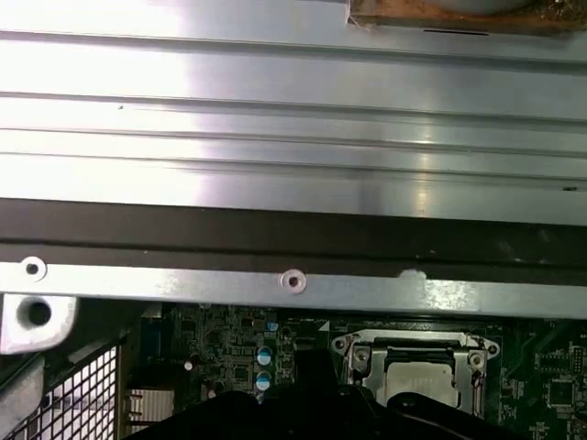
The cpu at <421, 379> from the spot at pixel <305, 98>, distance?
Approximately 19.1 cm

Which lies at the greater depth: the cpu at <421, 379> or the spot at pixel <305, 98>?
The spot at pixel <305, 98>

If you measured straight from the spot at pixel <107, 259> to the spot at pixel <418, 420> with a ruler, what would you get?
Approximately 9.0 cm

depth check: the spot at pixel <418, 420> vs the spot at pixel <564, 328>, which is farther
The spot at pixel <564, 328>

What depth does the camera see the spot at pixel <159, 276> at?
Approximately 6.9 cm

